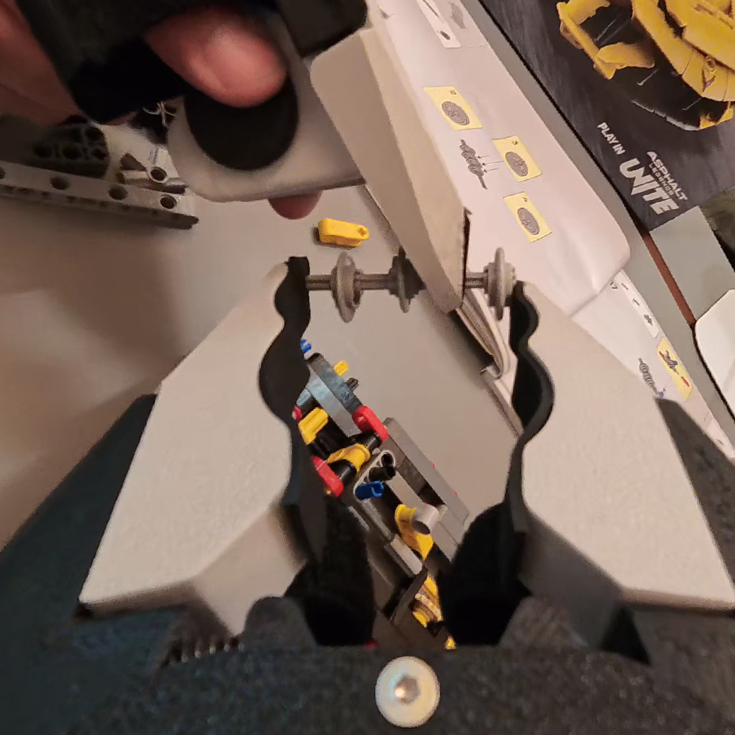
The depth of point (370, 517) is 20 cm.
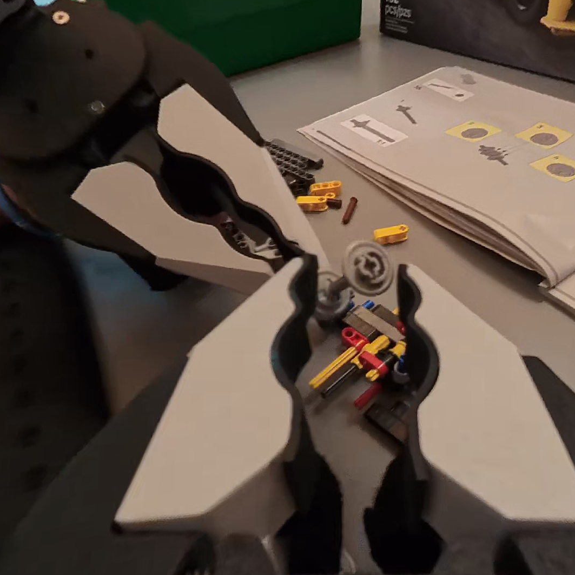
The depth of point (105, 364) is 26 cm.
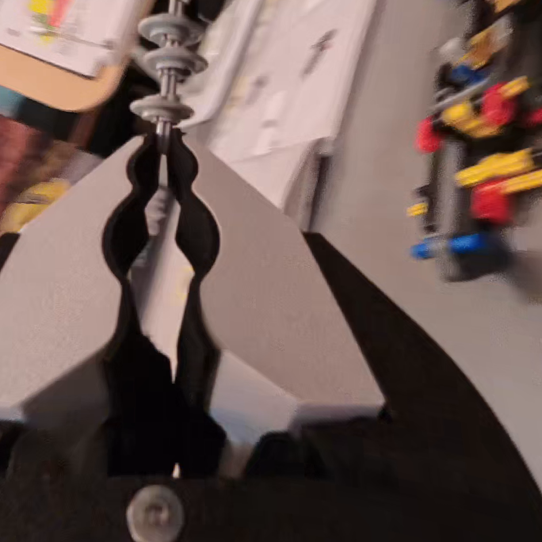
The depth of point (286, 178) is 27 cm.
